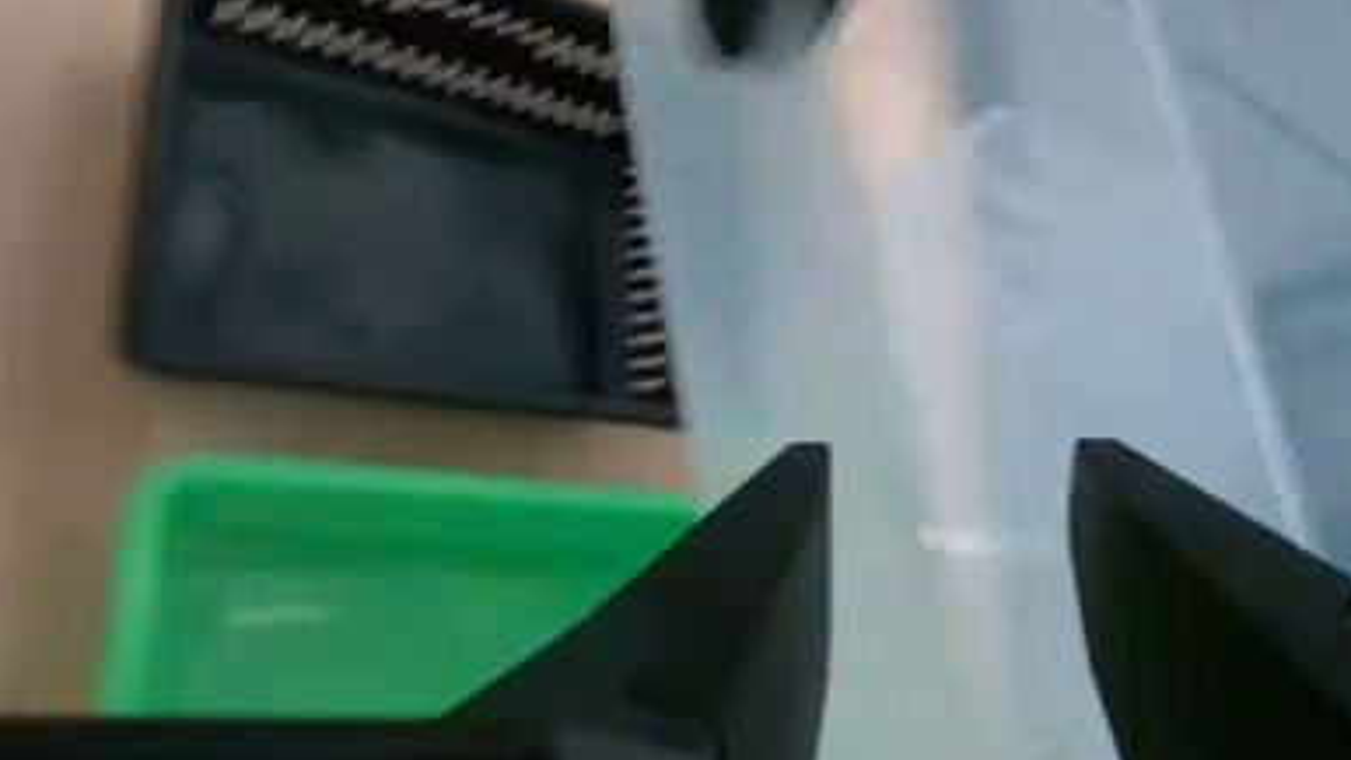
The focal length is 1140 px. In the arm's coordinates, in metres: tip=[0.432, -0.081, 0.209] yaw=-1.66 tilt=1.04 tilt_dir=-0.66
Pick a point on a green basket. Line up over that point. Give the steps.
Green basket: pixel (337, 593)
Where the gripper would land: (244, 674)
Gap right in the picture ≈ 0.016 m
Gap up in the picture ≈ 0.021 m
Picture right, in the arm's axes = (cos(yaw), sin(yaw)) = (cos(-1.66), sin(-1.66)) = (-0.089, -0.996)
Picture up, in the arm's axes = (-sin(yaw), cos(yaw)) = (0.996, -0.089)
Move = gap right × picture right + gap up × picture up = 0.016 × (-0.089, -0.996) + 0.021 × (0.996, -0.089) = (0.019, -0.018) m
Goal = tip + move = (0.432, -0.081) + (0.019, -0.018) = (0.451, -0.099) m
Distance to move = √(0.019² + (-0.018)²) = 0.026 m
Lined up before the move (within 0.02 m)? 0.026 ≥ 0.02, so no
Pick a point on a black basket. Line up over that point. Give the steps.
Black basket: pixel (393, 250)
Where the gripper would land: (244, 674)
Gap right in the picture ≈ 0.012 m
Gap up in the picture ≈ 0.109 m
Picture right, in the arm's axes = (cos(yaw), sin(yaw)) = (cos(-1.66), sin(-1.66)) = (-0.089, -0.996)
Picture up, in the arm's axes = (-sin(yaw), cos(yaw)) = (0.996, -0.089)
Move = gap right × picture right + gap up × picture up = 0.012 × (-0.089, -0.996) + 0.109 × (0.996, -0.089) = (0.107, -0.022) m
Goal = tip + move = (0.432, -0.081) + (0.107, -0.022) = (0.539, -0.103) m
Distance to move = √(0.107² + (-0.022)²) = 0.109 m
Lined up before the move (within 0.02 m)? 0.109 ≥ 0.02, so no
